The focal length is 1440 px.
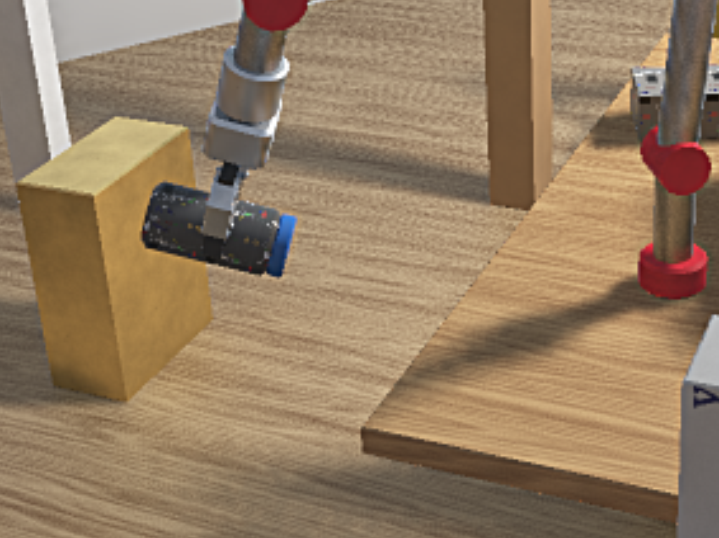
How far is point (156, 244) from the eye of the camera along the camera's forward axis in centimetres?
132.8

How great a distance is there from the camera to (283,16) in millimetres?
1158

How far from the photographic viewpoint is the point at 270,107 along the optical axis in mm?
1230

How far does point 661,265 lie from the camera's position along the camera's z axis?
4.682ft
